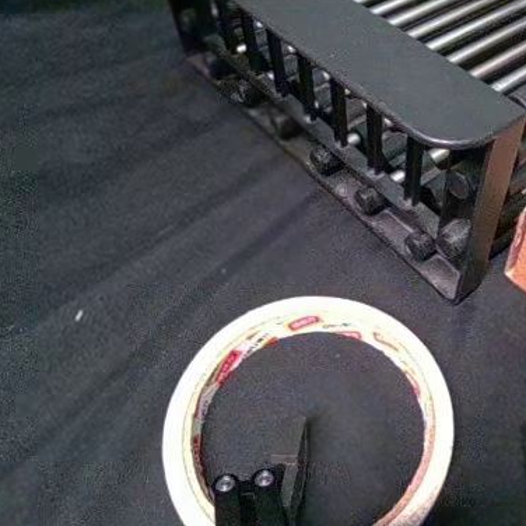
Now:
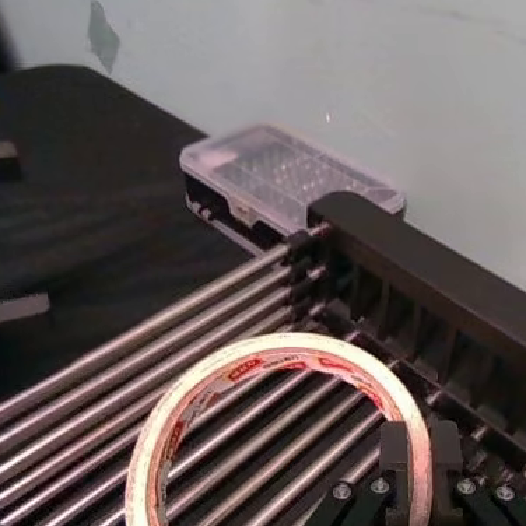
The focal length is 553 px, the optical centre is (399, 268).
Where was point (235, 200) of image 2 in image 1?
out of view
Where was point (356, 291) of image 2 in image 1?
out of view
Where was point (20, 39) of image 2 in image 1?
out of view
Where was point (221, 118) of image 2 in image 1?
out of view
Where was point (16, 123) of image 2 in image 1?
out of view
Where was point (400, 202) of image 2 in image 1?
out of view
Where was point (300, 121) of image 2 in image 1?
out of view
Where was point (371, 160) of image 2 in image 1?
out of view
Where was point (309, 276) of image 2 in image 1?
out of view
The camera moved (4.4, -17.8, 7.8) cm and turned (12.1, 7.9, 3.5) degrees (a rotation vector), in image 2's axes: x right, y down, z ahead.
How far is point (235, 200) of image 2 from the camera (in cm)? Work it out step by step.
Same point in image 1: out of view, so can't triangulate
Depth ≈ 38.9 cm
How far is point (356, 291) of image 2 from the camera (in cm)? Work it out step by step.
Same point in image 1: out of view, so can't triangulate
Depth ≈ 32.5 cm
